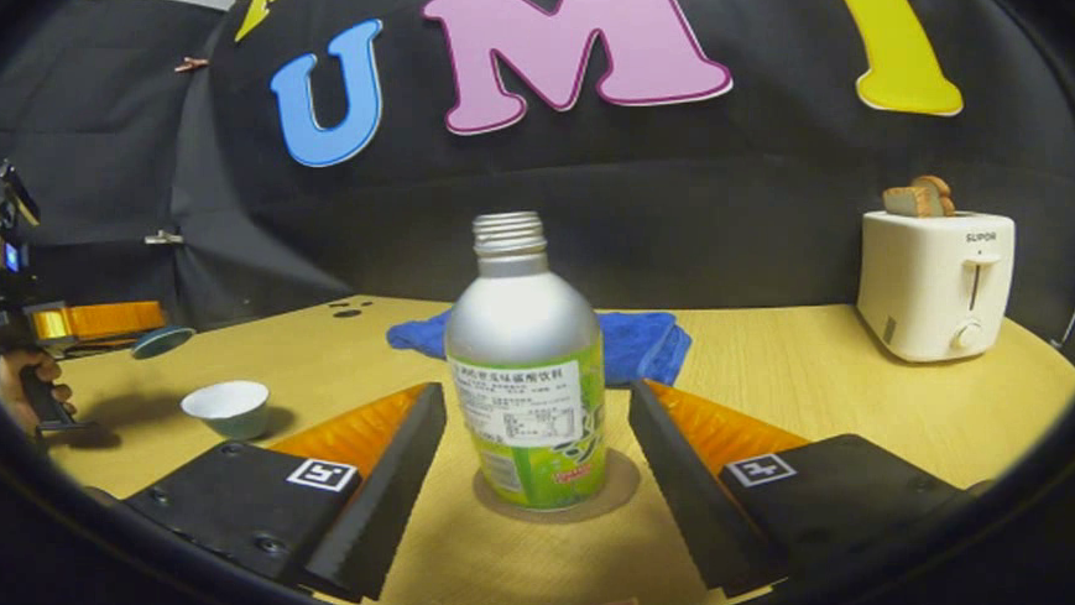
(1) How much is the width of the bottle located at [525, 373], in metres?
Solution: ~0.069 metres
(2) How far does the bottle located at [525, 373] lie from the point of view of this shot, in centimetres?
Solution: ~14.4 centimetres
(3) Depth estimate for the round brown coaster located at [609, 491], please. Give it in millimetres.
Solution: ~186 millimetres
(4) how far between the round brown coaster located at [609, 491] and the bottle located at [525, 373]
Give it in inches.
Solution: ~5.1 inches
